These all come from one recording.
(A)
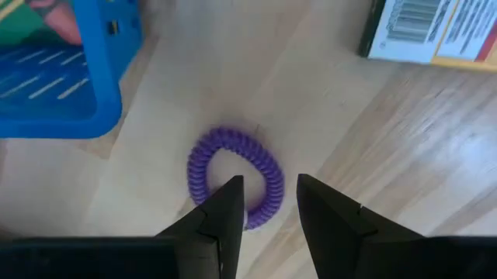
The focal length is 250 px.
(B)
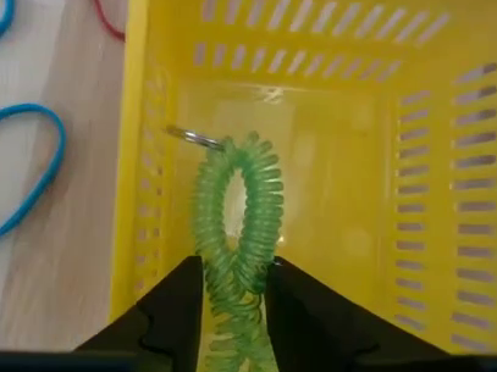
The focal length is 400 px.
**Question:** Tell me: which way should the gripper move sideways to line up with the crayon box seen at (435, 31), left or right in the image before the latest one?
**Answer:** right

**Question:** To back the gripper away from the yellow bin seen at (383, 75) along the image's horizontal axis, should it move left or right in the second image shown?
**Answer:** left

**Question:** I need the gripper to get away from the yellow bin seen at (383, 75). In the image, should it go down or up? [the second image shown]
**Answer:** down

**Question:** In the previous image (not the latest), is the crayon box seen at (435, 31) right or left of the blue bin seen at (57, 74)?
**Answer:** right

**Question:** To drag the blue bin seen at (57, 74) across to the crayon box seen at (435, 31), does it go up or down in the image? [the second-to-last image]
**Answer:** up

